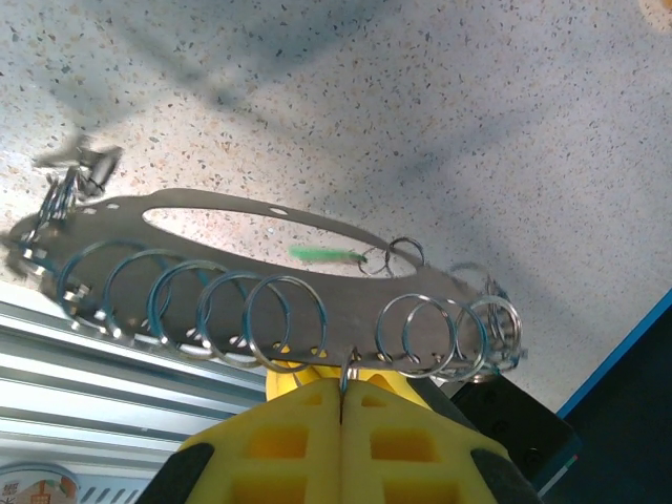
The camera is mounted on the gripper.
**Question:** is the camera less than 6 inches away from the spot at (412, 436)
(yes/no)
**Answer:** yes

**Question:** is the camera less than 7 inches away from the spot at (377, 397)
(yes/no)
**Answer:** yes

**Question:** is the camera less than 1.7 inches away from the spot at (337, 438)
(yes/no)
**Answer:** no

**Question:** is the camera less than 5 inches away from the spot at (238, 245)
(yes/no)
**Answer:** no

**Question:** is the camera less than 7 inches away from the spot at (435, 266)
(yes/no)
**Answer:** no

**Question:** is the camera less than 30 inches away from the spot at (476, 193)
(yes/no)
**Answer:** yes

